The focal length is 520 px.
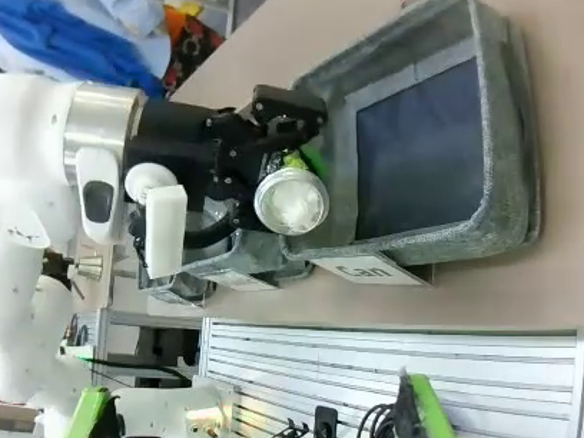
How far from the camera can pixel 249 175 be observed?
1.333 feet

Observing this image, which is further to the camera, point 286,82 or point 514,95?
point 286,82

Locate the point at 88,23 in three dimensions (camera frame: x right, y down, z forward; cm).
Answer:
(-56.9, -57.0, 133.2)

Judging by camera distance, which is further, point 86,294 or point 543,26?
point 86,294

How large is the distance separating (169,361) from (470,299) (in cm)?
250.2

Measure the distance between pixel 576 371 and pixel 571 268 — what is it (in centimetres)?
16.7

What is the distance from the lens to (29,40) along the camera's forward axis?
1296 millimetres

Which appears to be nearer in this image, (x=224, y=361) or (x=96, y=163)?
(x=96, y=163)

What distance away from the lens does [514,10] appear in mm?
446

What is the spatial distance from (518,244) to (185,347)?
8.936 feet

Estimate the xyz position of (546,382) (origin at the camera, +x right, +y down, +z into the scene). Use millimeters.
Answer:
(280, 172, 498)

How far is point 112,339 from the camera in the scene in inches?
99.32

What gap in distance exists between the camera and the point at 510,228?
382mm

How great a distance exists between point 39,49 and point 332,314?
1202mm

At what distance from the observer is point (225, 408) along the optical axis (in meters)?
1.089

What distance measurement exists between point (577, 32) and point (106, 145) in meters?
0.402

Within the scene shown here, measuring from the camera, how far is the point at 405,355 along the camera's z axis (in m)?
0.691

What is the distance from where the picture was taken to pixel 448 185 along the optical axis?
1.607 ft

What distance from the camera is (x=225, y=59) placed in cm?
107.7

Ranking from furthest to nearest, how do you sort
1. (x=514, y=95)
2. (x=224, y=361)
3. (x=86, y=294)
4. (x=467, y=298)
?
(x=86, y=294) → (x=224, y=361) → (x=467, y=298) → (x=514, y=95)

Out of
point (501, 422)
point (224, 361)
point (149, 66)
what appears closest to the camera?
point (501, 422)

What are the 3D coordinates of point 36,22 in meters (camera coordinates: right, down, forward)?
(-0.711, -0.576, 1.278)

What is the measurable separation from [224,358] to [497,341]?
0.732m
